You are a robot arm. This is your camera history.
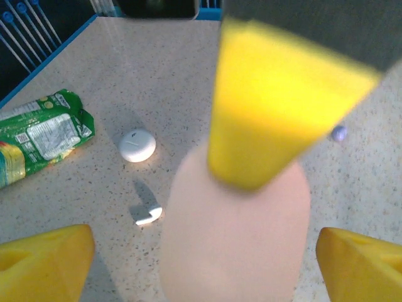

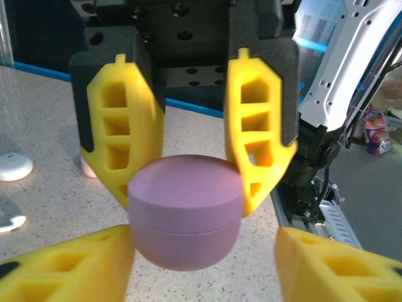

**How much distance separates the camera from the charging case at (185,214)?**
About 71 mm

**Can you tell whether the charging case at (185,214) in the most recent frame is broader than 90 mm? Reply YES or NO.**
NO

